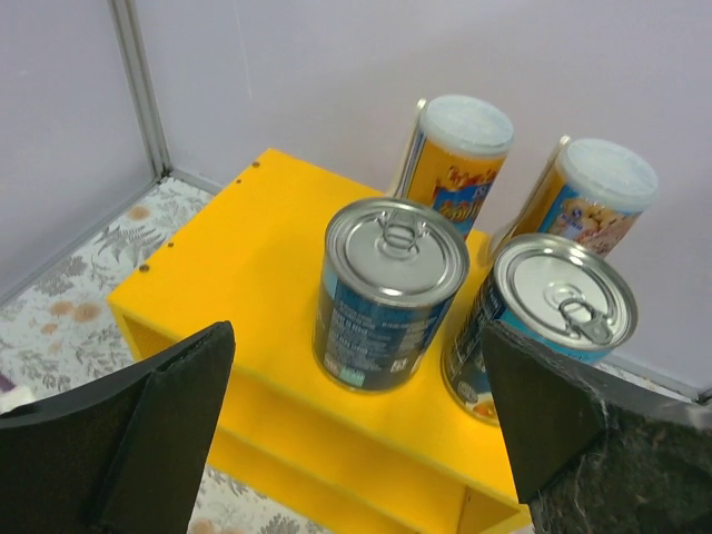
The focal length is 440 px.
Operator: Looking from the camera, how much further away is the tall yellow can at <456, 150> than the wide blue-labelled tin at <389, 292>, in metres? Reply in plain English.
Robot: Subtracting the depth of the wide blue-labelled tin at <389, 292> from that of the tall yellow can at <456, 150> gives 0.046 m.
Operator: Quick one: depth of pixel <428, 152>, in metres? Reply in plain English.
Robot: The depth at pixel <428, 152> is 0.297 m.
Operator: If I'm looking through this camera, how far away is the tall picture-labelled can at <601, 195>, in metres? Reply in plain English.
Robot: The depth of the tall picture-labelled can at <601, 195> is 0.271 m.
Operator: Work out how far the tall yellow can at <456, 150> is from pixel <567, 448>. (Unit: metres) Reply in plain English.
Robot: Going straight from the tall yellow can at <456, 150> to pixel <567, 448> covers 0.228 m.
